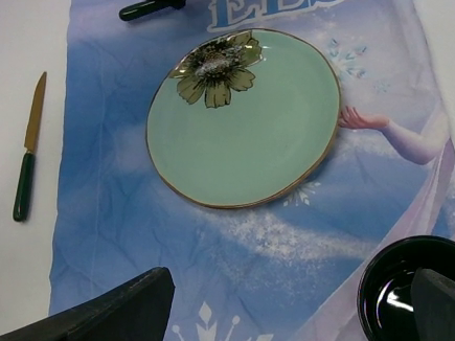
1. I'm aiming for the plate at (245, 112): left or right from here?
left
2. Give the lateral move that would center the gripper on the green handle at (24, 190).
left 0.296 m
3. left or right to line up w/ the black mug?
right
4. Give me the range from the camera to the plate.
0.420 m
